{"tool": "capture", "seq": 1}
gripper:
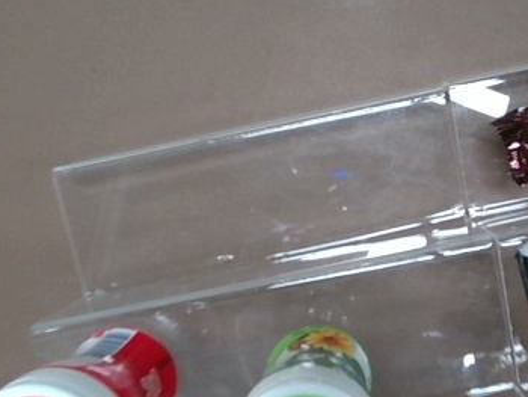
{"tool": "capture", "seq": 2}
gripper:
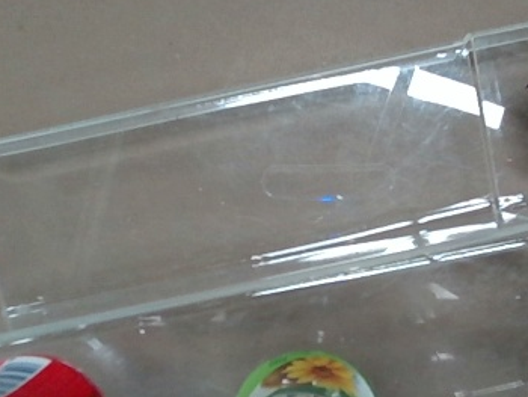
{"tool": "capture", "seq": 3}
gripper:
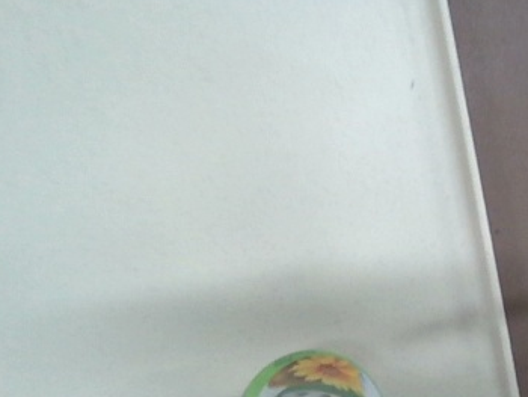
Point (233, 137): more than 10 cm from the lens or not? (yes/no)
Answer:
Yes.
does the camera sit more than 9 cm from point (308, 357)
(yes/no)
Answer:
Yes.
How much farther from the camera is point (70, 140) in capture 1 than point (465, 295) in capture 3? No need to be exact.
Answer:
15 cm.
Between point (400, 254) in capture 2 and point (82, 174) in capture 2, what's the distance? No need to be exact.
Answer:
16 cm.
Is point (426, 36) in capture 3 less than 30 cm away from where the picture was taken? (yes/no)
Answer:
Yes.
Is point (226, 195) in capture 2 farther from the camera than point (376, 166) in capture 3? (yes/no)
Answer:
Yes.
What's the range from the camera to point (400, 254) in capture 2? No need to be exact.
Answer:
28 cm.
